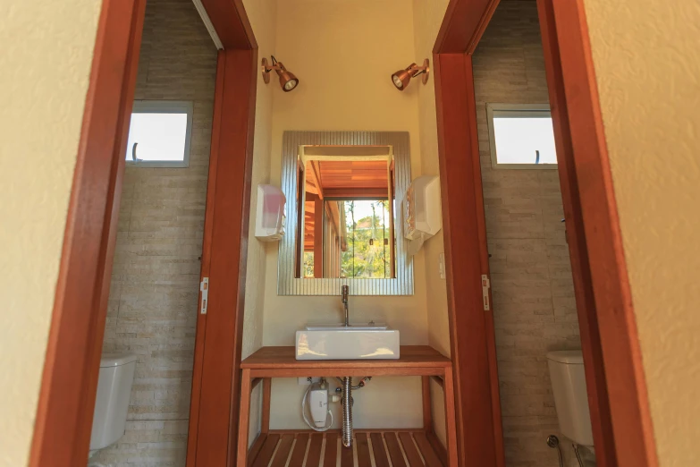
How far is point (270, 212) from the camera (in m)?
1.725
